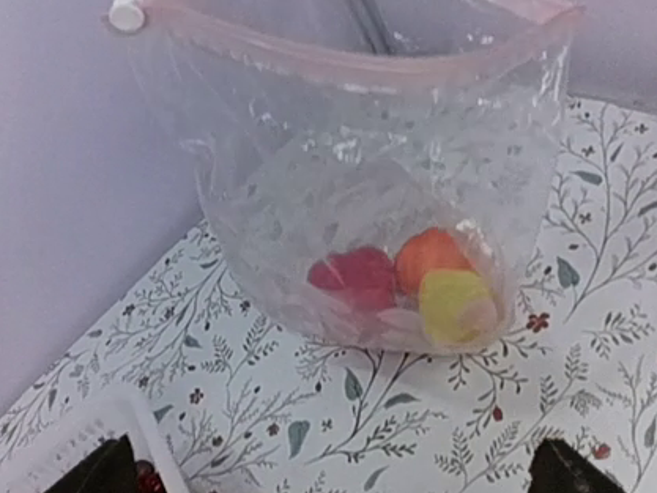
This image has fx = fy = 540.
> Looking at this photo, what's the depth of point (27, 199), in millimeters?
Approximately 559 mm.
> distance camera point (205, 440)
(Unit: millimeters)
Approximately 451 mm.
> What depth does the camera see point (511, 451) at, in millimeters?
Approximately 334 mm.
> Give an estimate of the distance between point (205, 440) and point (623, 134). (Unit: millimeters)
Approximately 487 mm.
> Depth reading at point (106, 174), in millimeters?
Approximately 612 mm.
